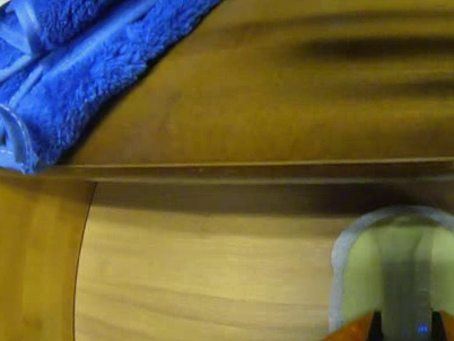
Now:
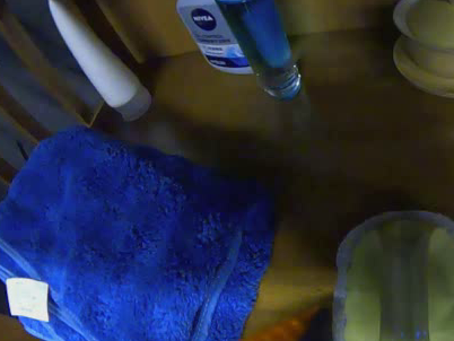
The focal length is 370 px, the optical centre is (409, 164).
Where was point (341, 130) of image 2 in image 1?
out of view
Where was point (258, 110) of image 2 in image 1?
out of view
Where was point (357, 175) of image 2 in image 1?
out of view
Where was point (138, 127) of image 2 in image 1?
out of view
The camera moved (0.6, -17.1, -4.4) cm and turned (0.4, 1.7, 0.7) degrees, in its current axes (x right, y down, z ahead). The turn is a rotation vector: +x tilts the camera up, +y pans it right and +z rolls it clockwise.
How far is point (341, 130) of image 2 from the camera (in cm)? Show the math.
In image 1: out of view, so can't triangulate
Depth by eye ~ 25.0 cm
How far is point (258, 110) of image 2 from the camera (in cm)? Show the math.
In image 1: out of view, so can't triangulate
Depth by eye ~ 26.3 cm
